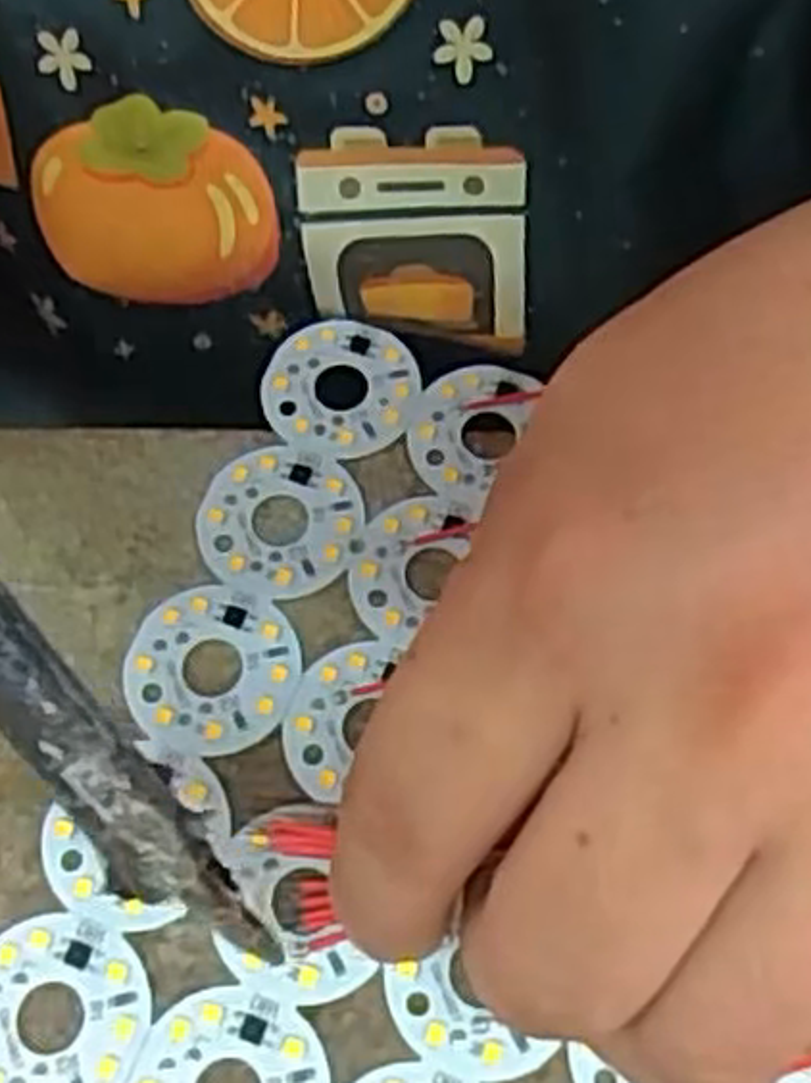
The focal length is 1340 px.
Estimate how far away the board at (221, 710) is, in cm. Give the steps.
Endpoints: (121, 674), (302, 673)
Physical size ≈ 3.2 cm
Apparent size = √((302 − 121)² + (674 − 673)²) = 181 px
Distance from the camera = focal length × physical size / apparent size = 1340 × 3.2 / 181 = 23.7 cm
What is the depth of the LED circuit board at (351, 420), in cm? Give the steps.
Endpoints: (260, 390), (421, 390)
Physical size ≈ 3.2 cm
Apparent size = 421 − 260 = 161 px
Distance from the camera = focal length × physical size / apparent size = 1340 × 3.2 / 161 = 26.6 cm
